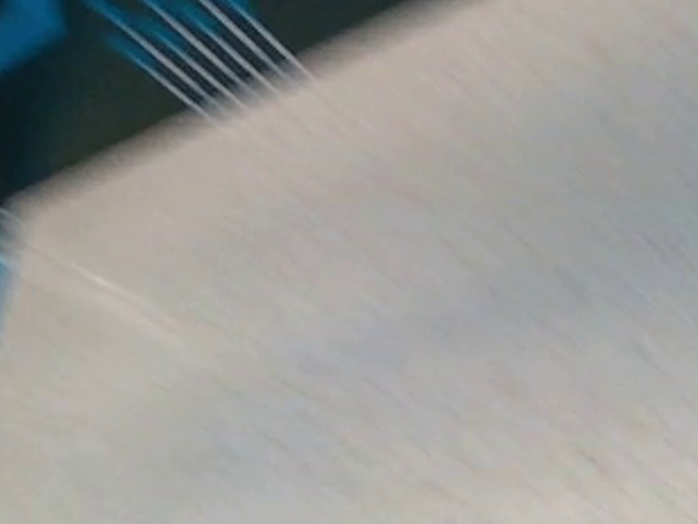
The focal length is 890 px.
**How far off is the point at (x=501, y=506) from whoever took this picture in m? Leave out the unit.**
0.431

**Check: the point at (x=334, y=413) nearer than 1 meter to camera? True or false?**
True

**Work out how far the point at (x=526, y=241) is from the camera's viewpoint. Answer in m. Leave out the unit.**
0.500

